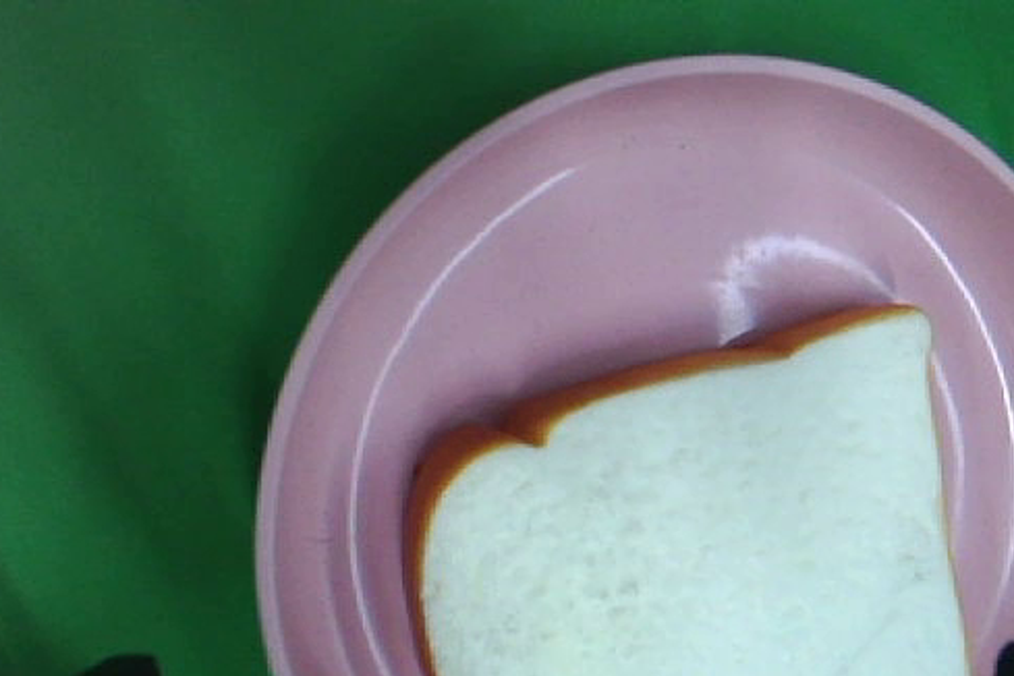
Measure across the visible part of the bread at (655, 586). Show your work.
True size ≈ 12.8 cm
Endpoints: (421, 649), (943, 511)
Size in the image = √((943 - 421)² + (649 - 511)²) = 540 px
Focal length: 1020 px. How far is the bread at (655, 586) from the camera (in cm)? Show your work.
Distance = focal length · true size / size in the image = 1020 · 12.8 / 540 = 24.2 cm
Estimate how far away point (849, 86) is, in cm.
21.4
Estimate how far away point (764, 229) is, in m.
0.238
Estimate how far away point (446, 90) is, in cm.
22.3
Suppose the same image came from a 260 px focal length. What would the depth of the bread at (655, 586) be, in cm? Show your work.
Distance = focal length · true size / size in the image = 260 · 12.8 / 540 = 6.2 cm
